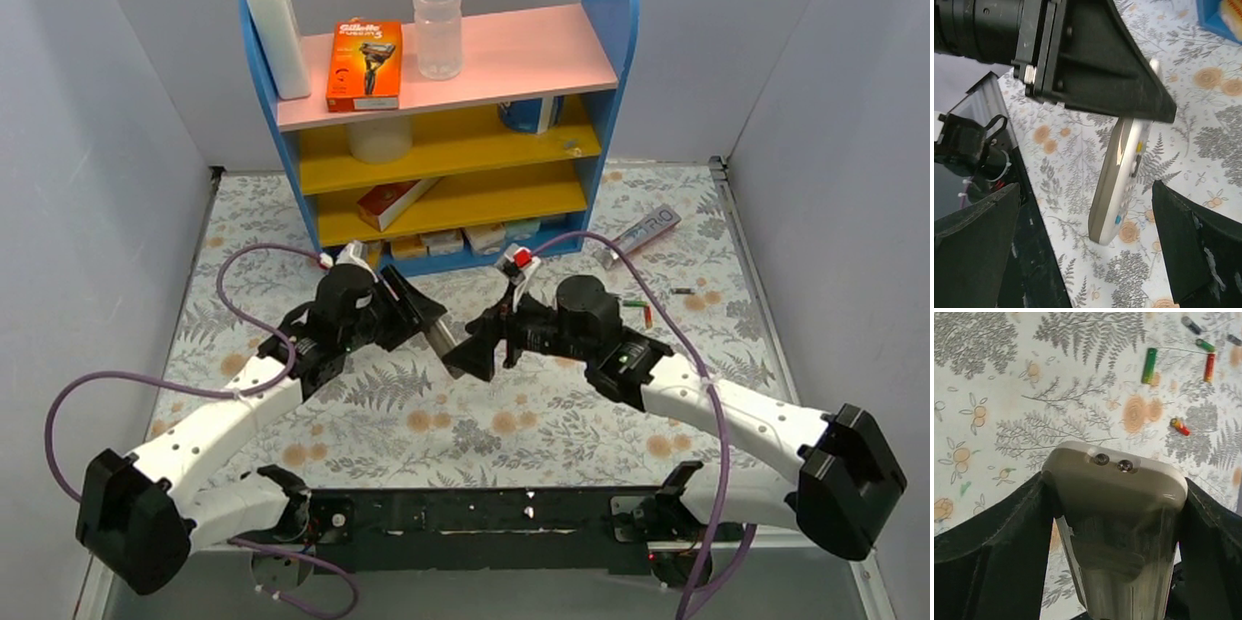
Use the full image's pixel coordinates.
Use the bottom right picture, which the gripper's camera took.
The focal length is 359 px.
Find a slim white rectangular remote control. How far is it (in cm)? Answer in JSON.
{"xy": [1117, 547], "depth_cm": 13.1}
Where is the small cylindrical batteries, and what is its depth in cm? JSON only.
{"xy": [1149, 365], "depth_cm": 42.6}
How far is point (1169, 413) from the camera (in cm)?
48.7
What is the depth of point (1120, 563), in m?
0.137
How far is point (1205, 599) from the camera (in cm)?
9.7
